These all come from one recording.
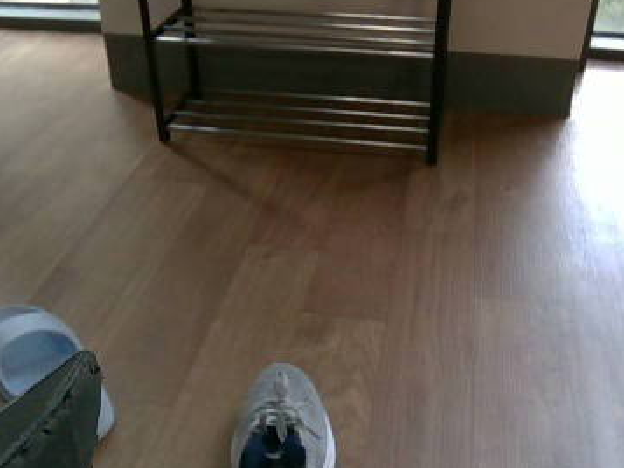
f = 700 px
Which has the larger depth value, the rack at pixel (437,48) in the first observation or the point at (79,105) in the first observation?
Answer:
the point at (79,105) in the first observation
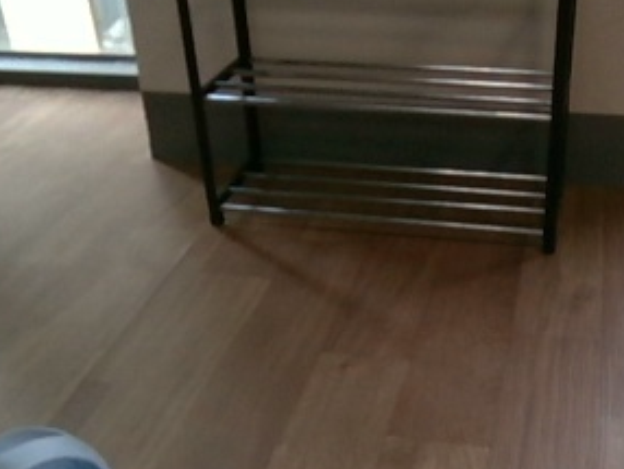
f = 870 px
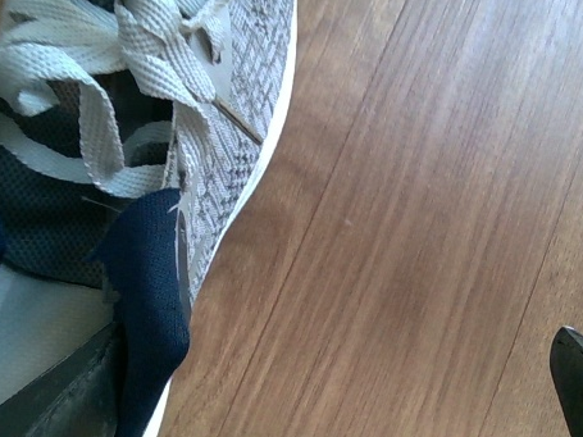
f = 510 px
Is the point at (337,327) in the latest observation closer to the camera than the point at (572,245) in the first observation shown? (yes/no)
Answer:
yes
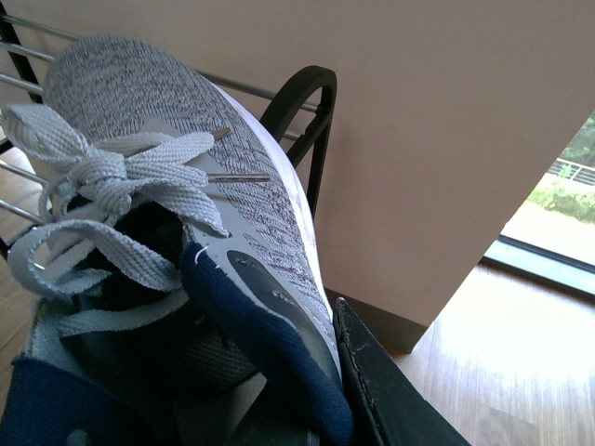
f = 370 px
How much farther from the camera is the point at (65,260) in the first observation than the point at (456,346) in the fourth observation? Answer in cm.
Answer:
21.3 centimetres
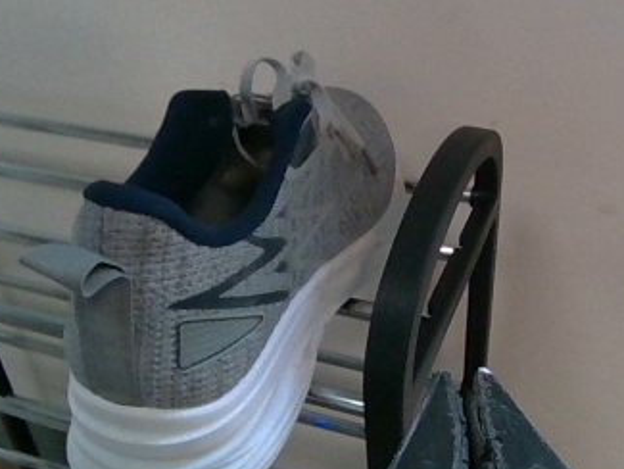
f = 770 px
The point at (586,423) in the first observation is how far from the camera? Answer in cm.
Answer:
approximately 72.6 centimetres
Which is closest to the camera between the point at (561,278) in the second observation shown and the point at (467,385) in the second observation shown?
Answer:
the point at (467,385) in the second observation shown
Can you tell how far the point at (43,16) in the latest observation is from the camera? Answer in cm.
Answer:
approximately 57.5 centimetres
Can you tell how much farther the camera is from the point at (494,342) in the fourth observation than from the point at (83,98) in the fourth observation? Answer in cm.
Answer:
approximately 65.7 centimetres
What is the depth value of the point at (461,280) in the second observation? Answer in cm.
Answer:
approximately 114.4 centimetres
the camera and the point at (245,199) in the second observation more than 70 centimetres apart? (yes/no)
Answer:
yes
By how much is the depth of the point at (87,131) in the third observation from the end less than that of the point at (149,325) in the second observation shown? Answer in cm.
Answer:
99.8 centimetres
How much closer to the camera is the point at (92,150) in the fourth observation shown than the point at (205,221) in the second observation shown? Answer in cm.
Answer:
126.0 centimetres
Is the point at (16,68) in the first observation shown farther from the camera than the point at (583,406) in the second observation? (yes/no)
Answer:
yes
